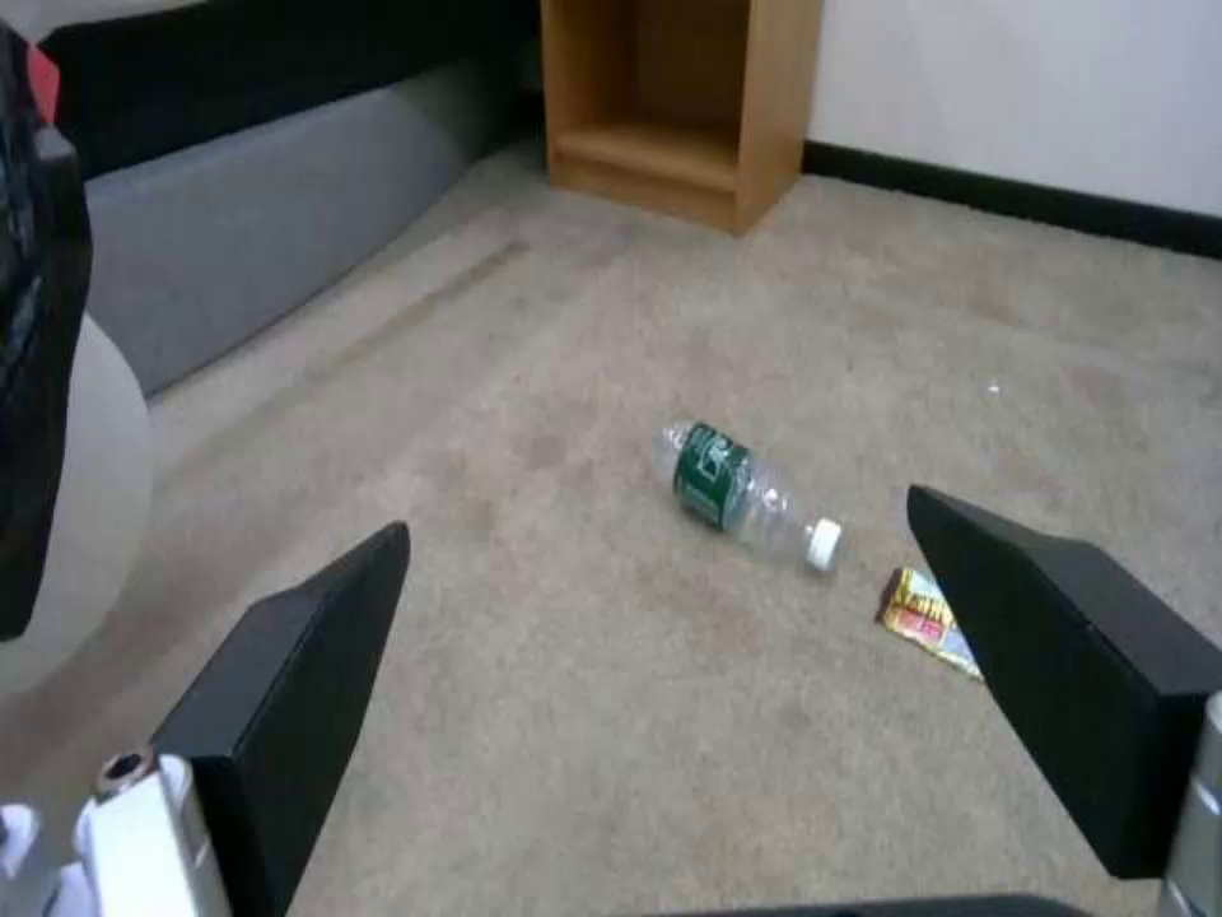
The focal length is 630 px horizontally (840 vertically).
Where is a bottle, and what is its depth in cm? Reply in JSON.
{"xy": [723, 485], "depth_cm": 55.5}
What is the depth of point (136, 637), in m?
0.512
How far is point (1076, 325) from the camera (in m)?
0.843
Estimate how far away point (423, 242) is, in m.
1.050
